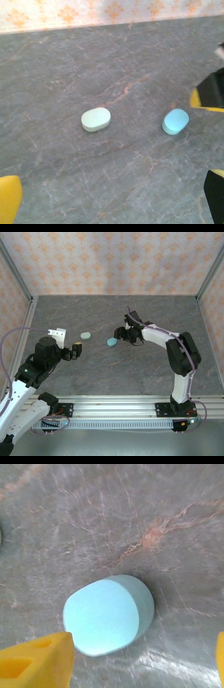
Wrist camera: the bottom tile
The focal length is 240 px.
Please estimate the fingertips' distance from the light blue case at pixel (x=108, y=614).
(A) 4.2 centimeters
(B) 9.0 centimeters
(C) 0.9 centimeters
(D) 2.0 centimeters
Answer: (A)
